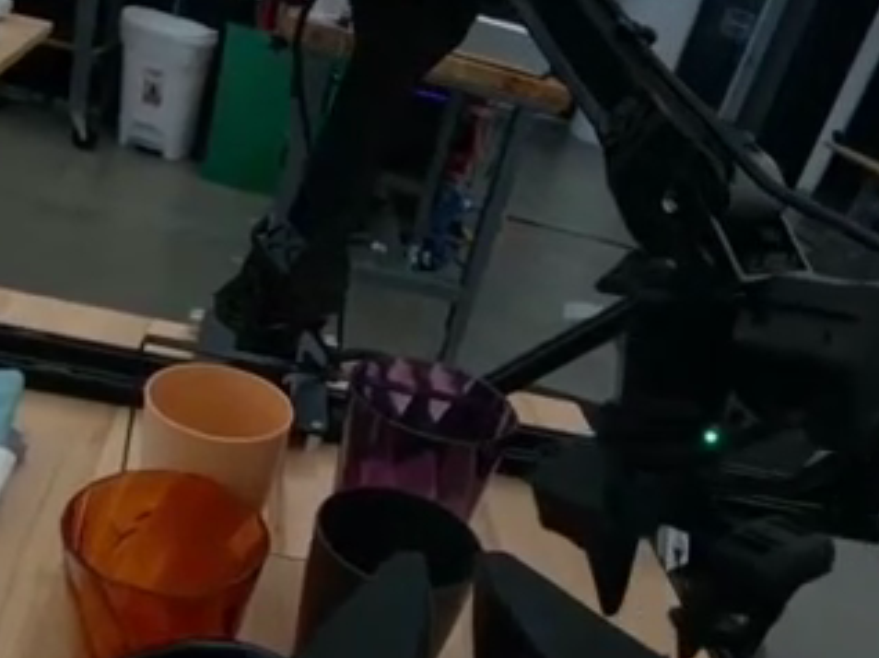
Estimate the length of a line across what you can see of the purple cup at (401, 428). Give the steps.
True size ≈ 8.2 cm
Endpoints: (347, 415), (500, 454)
Size in pixels = √((500 − 347)² + (454 − 415)²) = 158 px
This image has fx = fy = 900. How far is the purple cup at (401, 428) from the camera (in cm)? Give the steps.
Depth = focal length × true size / size in pixels = 900 × 8.2 / 158 = 46.7 cm
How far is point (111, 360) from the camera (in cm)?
79.2
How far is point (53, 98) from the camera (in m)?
4.491
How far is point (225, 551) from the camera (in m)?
0.435
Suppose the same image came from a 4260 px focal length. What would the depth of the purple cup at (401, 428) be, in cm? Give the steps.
Depth = focal length × true size / size in pixels = 4260 × 8.2 / 158 = 221.1 cm
